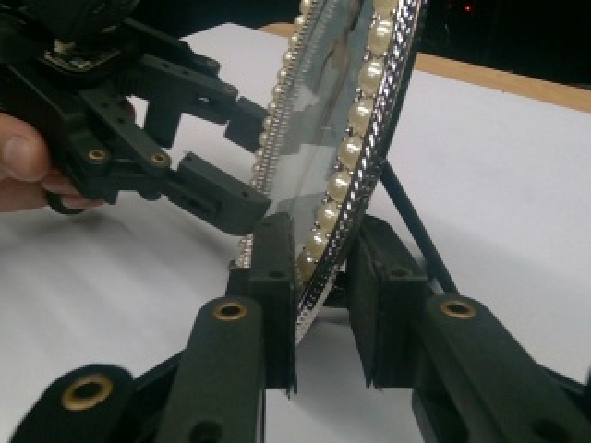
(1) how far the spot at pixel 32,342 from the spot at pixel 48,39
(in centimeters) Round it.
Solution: 14 cm
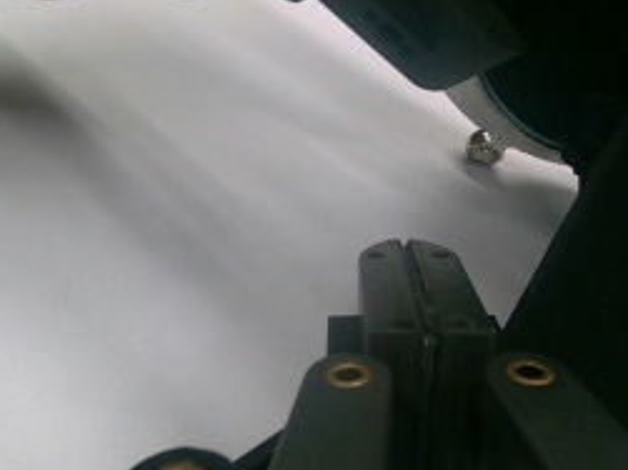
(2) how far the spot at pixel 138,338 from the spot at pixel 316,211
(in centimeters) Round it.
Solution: 6 cm
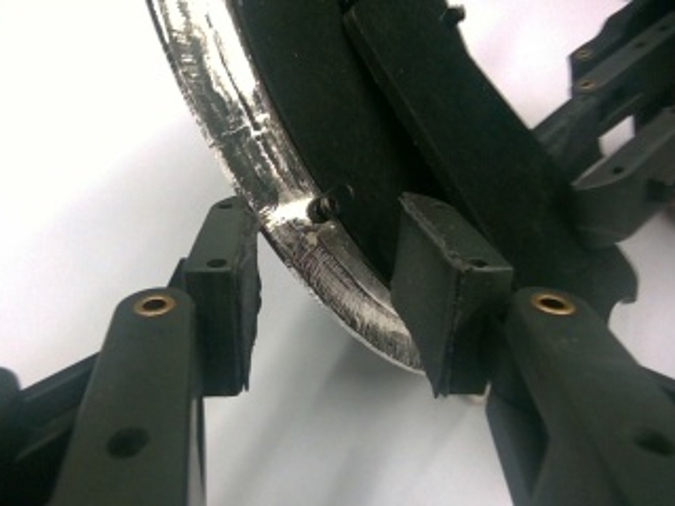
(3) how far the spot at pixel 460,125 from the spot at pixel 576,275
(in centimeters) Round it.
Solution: 6 cm
